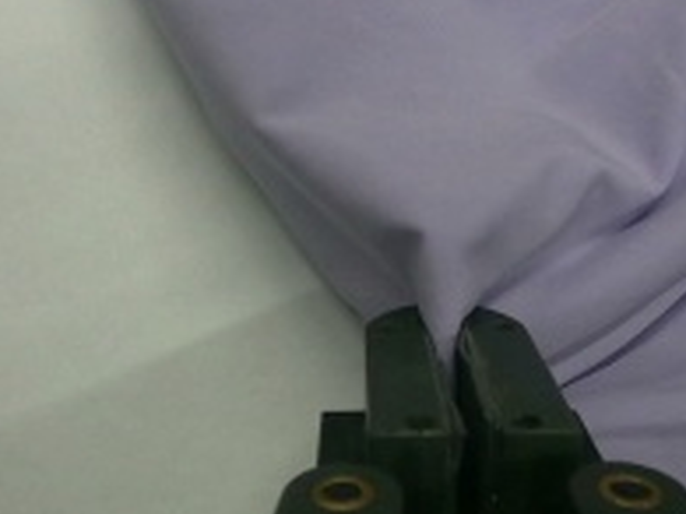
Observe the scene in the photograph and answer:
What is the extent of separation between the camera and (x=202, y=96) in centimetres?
12.0

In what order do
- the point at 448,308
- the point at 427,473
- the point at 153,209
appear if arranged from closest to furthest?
the point at 427,473
the point at 448,308
the point at 153,209

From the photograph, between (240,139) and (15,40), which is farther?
(15,40)

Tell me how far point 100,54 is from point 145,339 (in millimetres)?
52

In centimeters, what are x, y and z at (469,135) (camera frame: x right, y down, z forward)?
(2.0, -1.9, 12.1)

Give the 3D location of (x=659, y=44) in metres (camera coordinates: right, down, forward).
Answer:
(0.060, -0.040, 0.145)

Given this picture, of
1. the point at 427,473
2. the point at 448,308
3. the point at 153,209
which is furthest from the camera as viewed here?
the point at 153,209

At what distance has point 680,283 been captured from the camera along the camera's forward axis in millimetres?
119

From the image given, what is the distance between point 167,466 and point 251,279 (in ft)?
0.10

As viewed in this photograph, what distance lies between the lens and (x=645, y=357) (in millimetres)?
112

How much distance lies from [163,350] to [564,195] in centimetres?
6.5

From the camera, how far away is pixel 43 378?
0.369 feet

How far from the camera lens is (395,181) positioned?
0.359ft

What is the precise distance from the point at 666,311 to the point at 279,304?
0.06 metres

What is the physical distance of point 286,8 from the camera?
4.94 inches

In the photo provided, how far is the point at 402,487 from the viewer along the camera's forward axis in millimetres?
77

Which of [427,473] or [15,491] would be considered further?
[15,491]

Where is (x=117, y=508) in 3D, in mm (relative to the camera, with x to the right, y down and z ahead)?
(-32, 36, 107)

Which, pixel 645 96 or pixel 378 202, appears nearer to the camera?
pixel 378 202

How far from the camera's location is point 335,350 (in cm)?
11.5

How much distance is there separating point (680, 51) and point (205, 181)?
0.304 feet

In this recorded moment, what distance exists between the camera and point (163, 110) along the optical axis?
12.9cm

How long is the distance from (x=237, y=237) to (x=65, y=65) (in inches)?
1.71
